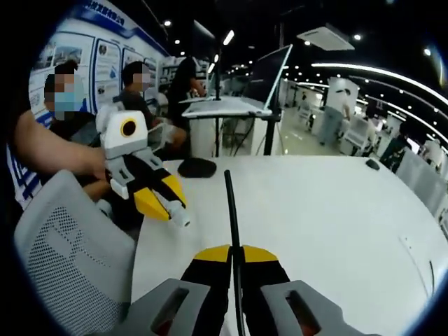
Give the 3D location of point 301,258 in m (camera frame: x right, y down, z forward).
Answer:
(0.112, 0.132, 0.183)

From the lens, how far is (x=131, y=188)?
0.489ft

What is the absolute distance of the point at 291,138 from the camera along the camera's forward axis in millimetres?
3065

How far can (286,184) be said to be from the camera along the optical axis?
35.5cm

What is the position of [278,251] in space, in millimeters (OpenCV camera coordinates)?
(76, 121, 199)

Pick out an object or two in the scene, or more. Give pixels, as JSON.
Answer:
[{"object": "cable", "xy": [231, 202]}]

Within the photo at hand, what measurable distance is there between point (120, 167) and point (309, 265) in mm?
313

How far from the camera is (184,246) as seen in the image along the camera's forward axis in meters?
0.202

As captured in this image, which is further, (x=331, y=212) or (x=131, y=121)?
(x=331, y=212)

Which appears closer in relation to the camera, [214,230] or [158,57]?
[214,230]

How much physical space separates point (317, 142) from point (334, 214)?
3.481m

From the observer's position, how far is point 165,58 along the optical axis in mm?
3170

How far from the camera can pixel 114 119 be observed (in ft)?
0.485

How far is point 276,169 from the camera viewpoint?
41.8 centimetres

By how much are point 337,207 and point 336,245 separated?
11.7cm

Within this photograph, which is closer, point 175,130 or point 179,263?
point 179,263

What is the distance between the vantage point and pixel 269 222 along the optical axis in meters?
0.252

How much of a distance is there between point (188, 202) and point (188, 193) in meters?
0.026
